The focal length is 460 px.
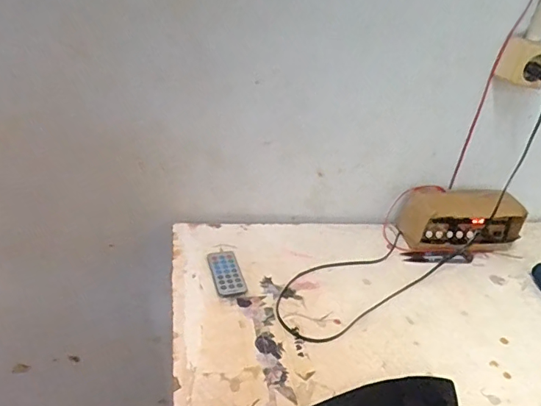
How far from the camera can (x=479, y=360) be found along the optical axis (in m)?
0.569

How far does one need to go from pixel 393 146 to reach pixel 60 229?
1.738 ft

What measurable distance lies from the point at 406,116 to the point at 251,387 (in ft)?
1.479

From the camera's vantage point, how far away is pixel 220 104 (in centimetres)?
61.7

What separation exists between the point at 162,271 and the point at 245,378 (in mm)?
329

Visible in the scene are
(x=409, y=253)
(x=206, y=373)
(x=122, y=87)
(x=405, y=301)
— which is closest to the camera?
(x=206, y=373)

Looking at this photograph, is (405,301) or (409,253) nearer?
(405,301)

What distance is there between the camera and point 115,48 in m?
0.458

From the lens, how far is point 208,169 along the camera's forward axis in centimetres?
69.4

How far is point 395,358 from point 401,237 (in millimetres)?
251

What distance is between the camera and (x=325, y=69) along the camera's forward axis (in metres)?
0.646

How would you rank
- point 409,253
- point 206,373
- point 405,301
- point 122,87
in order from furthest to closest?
point 409,253 > point 405,301 > point 122,87 > point 206,373

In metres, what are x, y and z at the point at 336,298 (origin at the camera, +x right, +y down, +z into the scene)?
(0.088, 0.128, 0.621)

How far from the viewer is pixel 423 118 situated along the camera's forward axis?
0.709 metres

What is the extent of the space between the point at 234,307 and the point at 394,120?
36.9cm

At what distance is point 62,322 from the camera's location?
0.797 m

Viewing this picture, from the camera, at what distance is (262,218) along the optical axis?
75.7 cm

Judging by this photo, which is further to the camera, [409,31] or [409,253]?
[409,253]

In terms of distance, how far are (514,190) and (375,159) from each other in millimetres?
271

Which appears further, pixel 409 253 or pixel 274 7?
pixel 409 253

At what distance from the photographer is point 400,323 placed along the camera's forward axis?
23.78 inches

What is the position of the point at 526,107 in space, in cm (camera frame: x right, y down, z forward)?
(39.9, -14.9, 72.3)

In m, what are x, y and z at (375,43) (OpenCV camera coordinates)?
(0.147, -0.224, 0.649)
